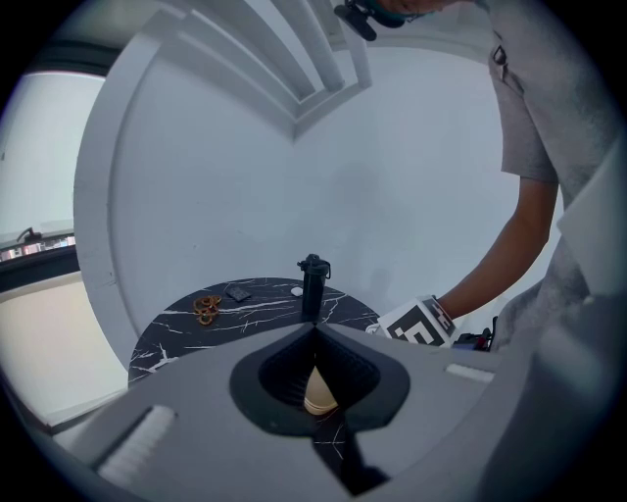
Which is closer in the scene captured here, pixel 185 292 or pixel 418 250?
pixel 185 292

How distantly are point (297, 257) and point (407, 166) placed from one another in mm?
898

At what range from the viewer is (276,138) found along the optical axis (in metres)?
0.743

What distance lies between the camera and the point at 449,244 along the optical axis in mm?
655

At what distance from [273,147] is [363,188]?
1.897 ft

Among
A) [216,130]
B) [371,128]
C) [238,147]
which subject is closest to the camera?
[216,130]

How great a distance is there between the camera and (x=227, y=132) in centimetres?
48.3

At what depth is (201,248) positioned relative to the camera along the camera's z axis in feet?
1.716

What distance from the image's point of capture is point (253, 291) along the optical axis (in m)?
0.614

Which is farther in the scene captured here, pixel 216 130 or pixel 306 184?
pixel 306 184

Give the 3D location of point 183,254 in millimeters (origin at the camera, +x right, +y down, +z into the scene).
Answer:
(-498, 10, 458)

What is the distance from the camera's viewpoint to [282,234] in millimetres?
1011

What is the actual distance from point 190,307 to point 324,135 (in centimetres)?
114.2

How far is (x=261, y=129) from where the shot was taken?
630mm

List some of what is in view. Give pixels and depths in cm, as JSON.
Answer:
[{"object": "black bottle", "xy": [312, 287], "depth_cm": 49.5}]

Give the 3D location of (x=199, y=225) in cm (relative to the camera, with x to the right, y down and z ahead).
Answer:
(-45.7, -10.3, 50.0)

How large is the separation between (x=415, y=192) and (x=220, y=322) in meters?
1.048

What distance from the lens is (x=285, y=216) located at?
0.999 m
